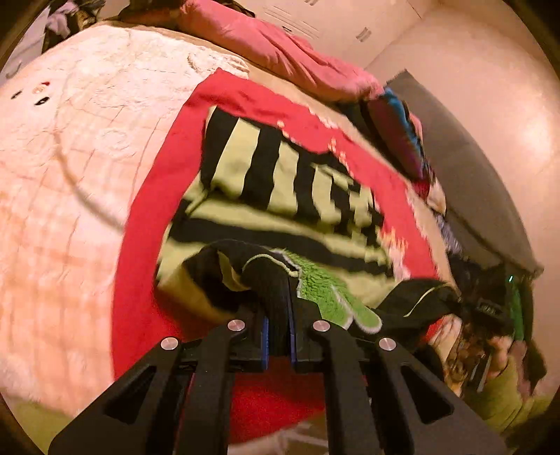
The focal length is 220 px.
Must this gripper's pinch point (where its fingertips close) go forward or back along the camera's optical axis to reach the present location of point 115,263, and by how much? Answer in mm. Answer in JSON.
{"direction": "forward", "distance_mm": 31}

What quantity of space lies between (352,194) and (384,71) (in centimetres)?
279.4

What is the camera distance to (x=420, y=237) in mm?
661

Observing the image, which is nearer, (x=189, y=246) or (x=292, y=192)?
(x=189, y=246)

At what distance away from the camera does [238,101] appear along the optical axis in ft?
1.211

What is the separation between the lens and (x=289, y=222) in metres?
0.312

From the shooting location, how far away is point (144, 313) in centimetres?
14.9

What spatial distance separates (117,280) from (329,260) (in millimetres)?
281

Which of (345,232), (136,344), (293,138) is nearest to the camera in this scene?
(136,344)

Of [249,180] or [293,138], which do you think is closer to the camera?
[249,180]

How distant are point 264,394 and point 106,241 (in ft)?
0.733

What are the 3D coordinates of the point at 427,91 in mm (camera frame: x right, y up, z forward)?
(1418, 1322, 1348)

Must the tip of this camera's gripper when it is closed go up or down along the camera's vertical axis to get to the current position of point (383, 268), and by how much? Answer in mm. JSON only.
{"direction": "down", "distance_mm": 40}

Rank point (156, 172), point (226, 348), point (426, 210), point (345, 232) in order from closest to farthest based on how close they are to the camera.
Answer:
point (226, 348) → point (156, 172) → point (345, 232) → point (426, 210)

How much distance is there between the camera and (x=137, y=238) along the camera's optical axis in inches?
6.84

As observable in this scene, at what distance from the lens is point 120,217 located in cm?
18.3

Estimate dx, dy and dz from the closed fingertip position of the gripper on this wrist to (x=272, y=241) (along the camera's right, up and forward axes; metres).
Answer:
(-0.007, 0.021, 0.138)

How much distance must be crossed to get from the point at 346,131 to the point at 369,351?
0.853 m

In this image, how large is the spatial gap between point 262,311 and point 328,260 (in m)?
0.239

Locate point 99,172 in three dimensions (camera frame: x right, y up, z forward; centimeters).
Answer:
(-21.7, 7.0, 18.8)

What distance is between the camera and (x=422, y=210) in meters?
0.875

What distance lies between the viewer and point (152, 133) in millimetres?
256

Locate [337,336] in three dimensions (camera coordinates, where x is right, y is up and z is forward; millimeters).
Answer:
(23, -41, 74)

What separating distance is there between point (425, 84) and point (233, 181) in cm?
252.1

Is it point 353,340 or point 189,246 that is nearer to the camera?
point 353,340

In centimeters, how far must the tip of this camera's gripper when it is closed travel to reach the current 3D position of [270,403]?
15.3

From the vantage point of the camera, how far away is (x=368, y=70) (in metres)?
2.151
